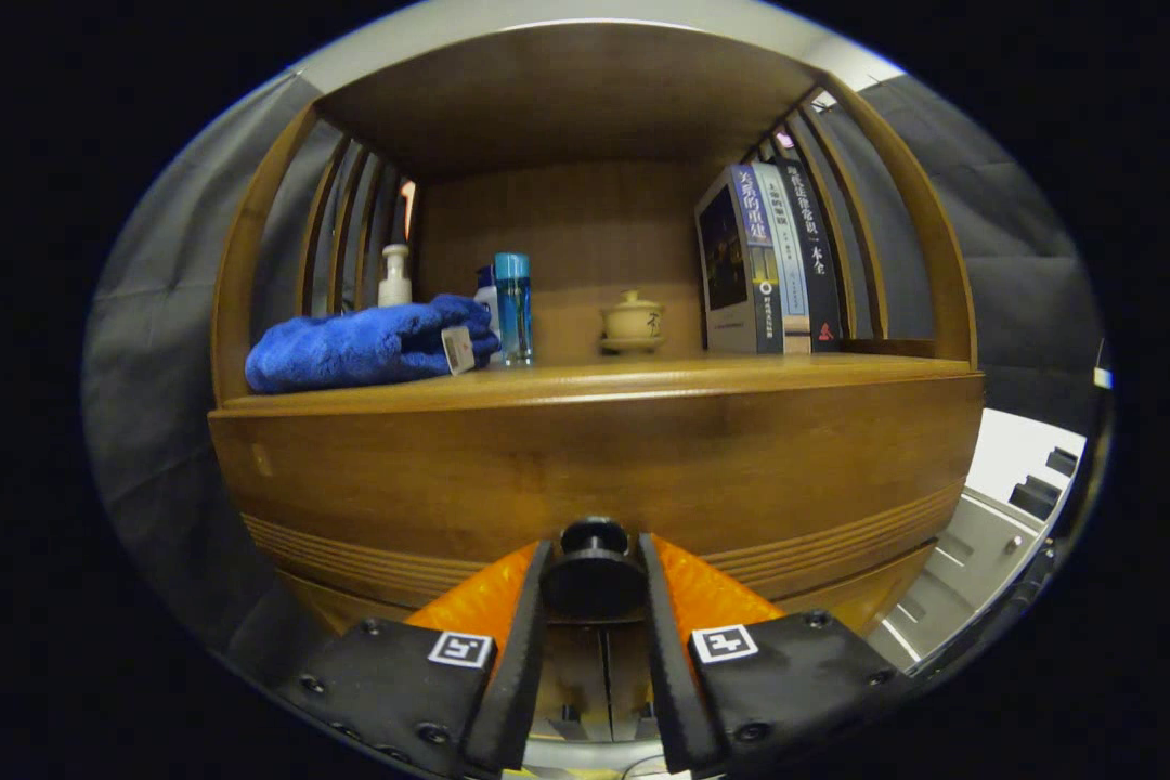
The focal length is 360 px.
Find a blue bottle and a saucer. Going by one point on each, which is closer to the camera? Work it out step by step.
Blue bottle: pixel (510, 261), depth ≈ 37.3 cm
Saucer: pixel (621, 345), depth ≈ 42.4 cm
Compare the depths: 37.3 < 42.4
Closer to the camera: blue bottle
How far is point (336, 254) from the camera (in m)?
0.28
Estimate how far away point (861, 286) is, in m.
0.26
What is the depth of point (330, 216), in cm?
25.7
